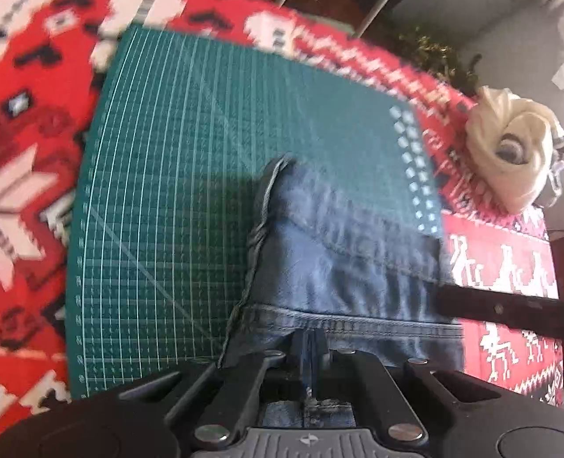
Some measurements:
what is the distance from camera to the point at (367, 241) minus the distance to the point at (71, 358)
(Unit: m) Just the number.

0.075

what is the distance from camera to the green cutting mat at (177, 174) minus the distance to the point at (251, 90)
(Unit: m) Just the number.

-0.046

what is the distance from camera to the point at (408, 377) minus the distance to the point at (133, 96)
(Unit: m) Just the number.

-0.108

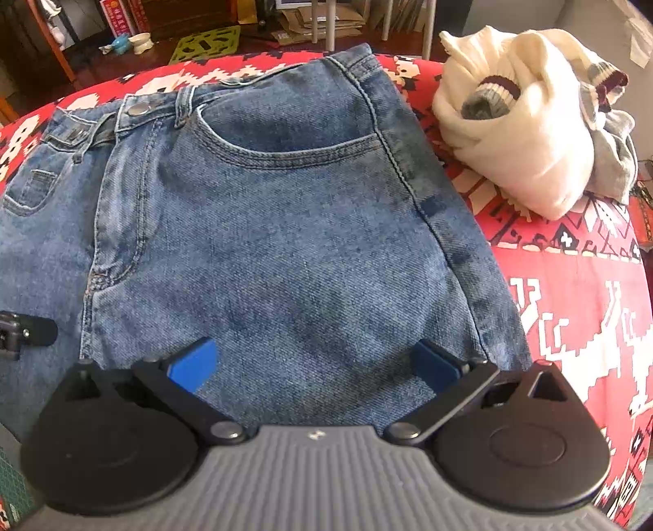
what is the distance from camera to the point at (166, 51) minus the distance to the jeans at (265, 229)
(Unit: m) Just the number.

0.927

